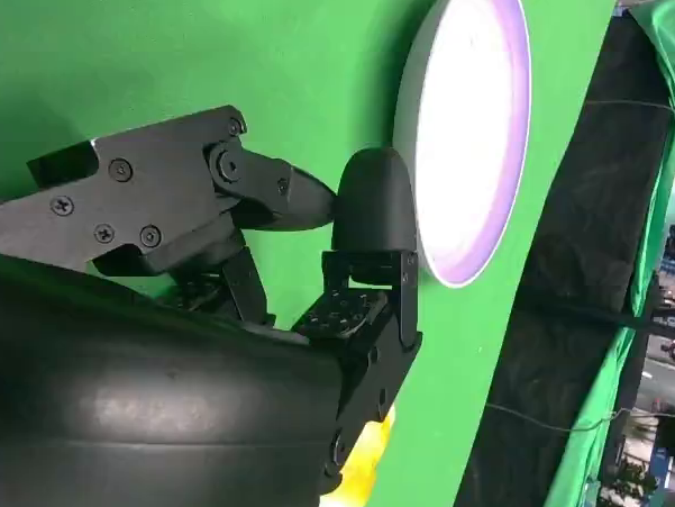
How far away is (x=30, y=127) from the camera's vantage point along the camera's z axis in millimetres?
126

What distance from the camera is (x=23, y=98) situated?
124 mm

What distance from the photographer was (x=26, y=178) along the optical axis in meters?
0.127

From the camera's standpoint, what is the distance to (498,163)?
37.3 cm

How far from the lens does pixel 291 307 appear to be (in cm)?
23.2

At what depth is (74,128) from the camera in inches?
5.31

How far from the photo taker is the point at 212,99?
170 mm

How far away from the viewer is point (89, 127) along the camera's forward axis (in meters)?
0.138

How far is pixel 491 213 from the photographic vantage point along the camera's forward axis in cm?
36.9
